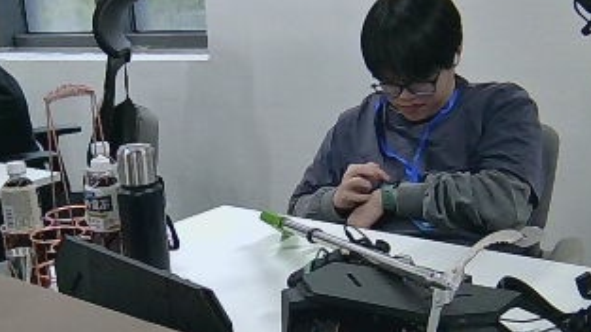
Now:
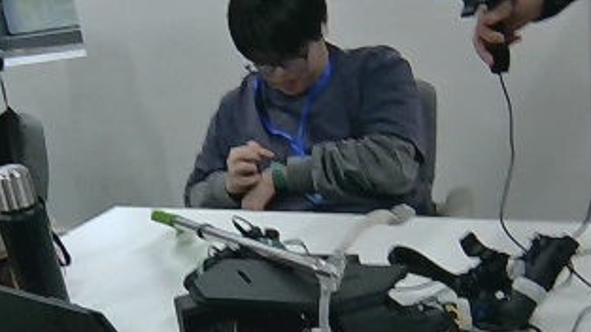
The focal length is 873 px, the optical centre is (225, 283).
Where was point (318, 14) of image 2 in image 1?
[452, 43]
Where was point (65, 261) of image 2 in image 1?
[173, 245]
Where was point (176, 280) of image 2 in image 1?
[279, 279]
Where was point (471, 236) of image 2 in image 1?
[587, 276]
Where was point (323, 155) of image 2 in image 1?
[437, 184]
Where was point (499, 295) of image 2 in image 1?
out of view
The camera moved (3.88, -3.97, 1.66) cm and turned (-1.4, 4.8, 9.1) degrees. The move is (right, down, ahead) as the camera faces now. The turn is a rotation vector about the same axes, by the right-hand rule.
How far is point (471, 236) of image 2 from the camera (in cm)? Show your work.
In image 1: (587, 276)
Lens distortion: small
With the camera's turn undone = (587, 276) rotated by (1.4, -4.8, -9.1) degrees = (498, 205)
Disparity in y = 205 − 236 = -31 px
Pixels from centre = 205 − 283 = -78 px
Depth = (focal length × move down − pixels from centre × move ahead) ÷ disparity = (873 × (-3.97) − (-78) × 1.66) ÷ (-31) = (-3465.81 − (-129.48)) ÷ (-31) = -3336.33 ÷ (-31) = 107.6 cm
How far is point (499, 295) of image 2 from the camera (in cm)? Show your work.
In image 1: out of view, so can't triangulate
Depth by eye ≈ 104.9 cm
